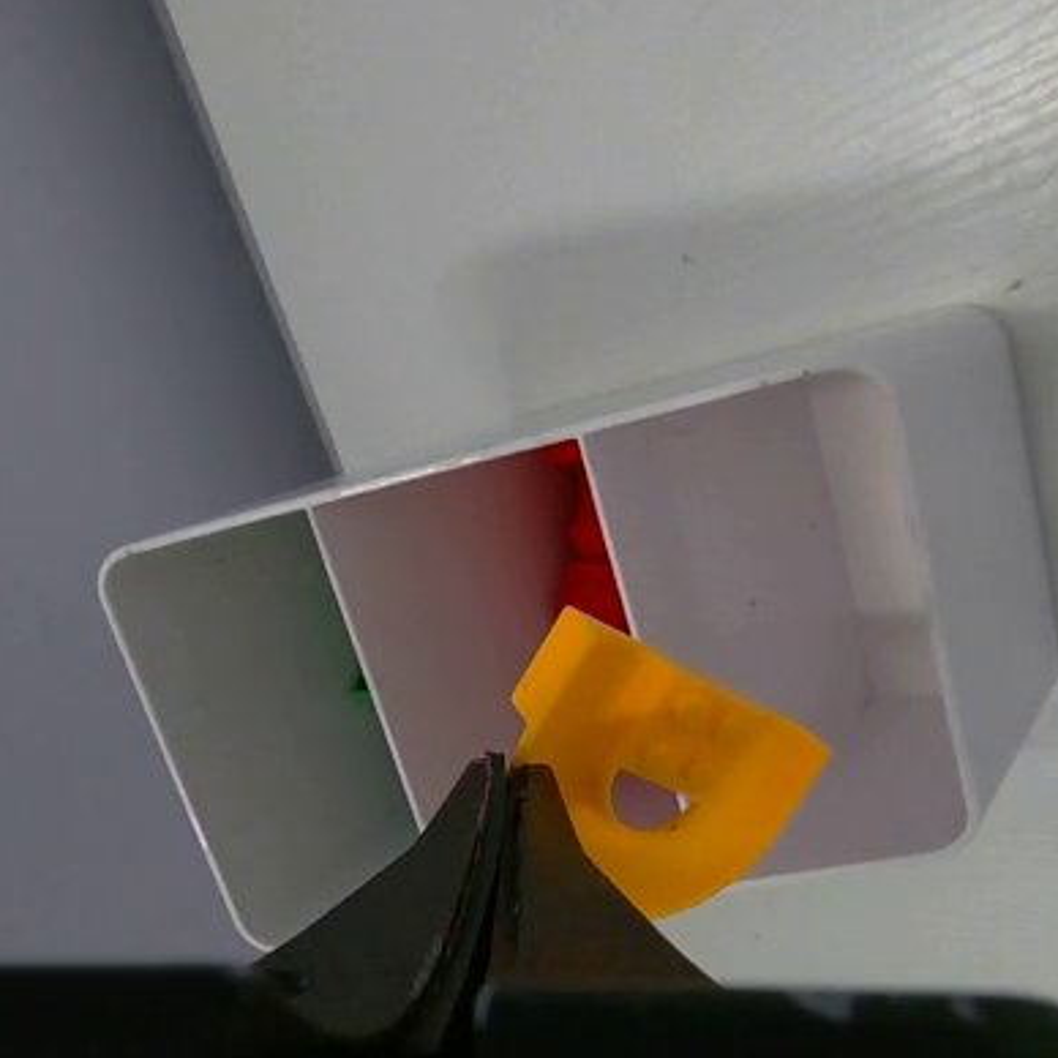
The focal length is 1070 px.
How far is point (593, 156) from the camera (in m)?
0.27
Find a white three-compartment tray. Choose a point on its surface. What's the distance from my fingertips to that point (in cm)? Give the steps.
Where the fingertips would meet: at (512, 780), depth ~ 14.9 cm
White three-compartment tray: at (816, 508), depth ~ 25.4 cm
Forward = object depth - fingertip depth = 25.4 - 14.9 = 10.5 cm
Right of the fingertips ~ 6.8 cm
Down from the fingertips ~ -5.2 cm
Distance = sqrt(forward**2 + right**2 + down**2) = sqrt(10.5**2 + 6.8**2 + (-5.2)**2) = 13.5 cm
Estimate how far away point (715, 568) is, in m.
0.22
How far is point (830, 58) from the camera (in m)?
0.23
